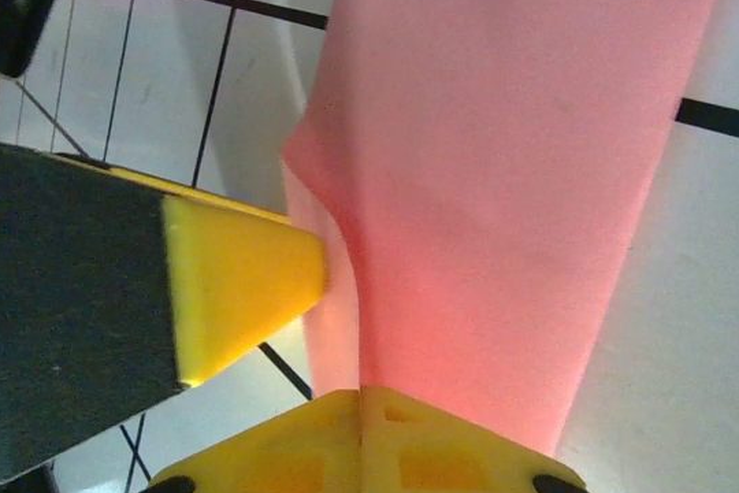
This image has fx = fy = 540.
Measured against the claw, the pink paper at x=515, y=33 lies right.
In the gripper frame, the vertical correction needed to align with the pink paper at x=515, y=33 is 0.057 meters up.
The camera is separated from the pink paper at x=515, y=33 by 0.111 meters.
